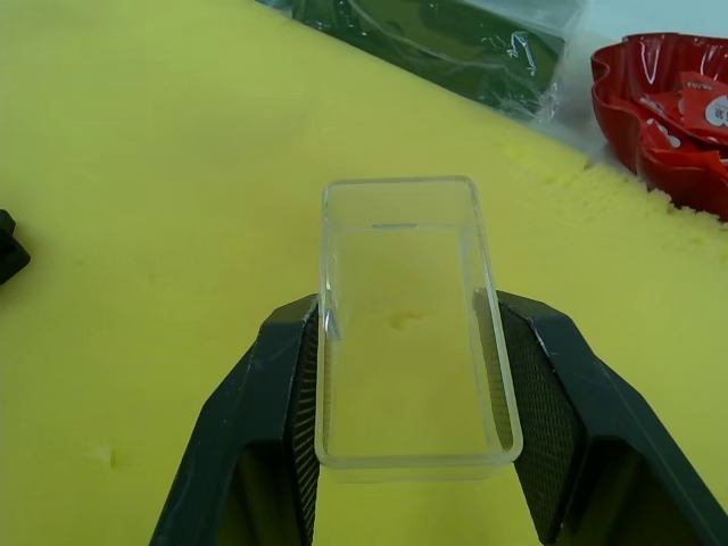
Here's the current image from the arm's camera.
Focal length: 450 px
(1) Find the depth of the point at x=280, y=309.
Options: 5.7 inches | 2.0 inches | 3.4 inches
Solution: 3.4 inches
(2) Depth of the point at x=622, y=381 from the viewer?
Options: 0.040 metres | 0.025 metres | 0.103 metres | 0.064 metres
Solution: 0.064 metres
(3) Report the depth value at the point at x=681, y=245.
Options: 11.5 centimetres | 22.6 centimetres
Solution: 22.6 centimetres
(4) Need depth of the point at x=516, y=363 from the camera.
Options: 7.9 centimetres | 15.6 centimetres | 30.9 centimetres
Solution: 7.9 centimetres
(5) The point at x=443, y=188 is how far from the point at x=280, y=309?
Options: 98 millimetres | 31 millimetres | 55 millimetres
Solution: 55 millimetres
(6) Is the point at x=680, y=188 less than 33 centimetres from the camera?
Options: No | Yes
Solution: Yes
